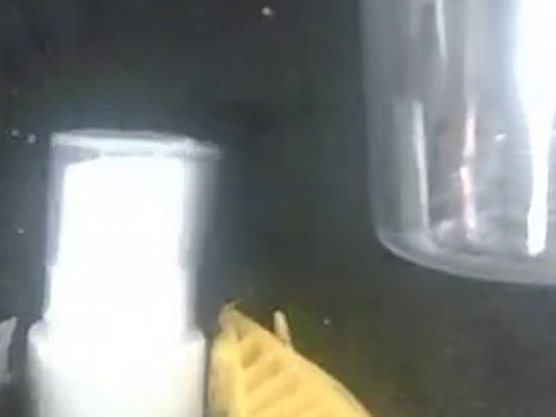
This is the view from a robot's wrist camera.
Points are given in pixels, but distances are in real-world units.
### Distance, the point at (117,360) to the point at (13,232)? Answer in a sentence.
Going straight from the point at (117,360) to the point at (13,232) covers 3.3 centimeters.

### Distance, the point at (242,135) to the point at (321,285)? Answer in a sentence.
Going straight from the point at (242,135) to the point at (321,285) covers 2.5 centimeters.

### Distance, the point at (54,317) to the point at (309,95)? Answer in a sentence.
Going straight from the point at (54,317) to the point at (309,95) covers 4.8 centimeters.

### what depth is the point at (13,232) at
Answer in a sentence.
The camera is separated from the point at (13,232) by 12.9 centimeters.

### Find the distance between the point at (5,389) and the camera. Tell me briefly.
The point at (5,389) sits 11.2 centimeters from the camera.

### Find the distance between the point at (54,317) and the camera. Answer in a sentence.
In this image, the depth of the point at (54,317) is roughly 11.0 centimeters.

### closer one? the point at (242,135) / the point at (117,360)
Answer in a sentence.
Looking at the point at (242,135) and the point at (117,360), the camera sits closer to the point at (117,360).

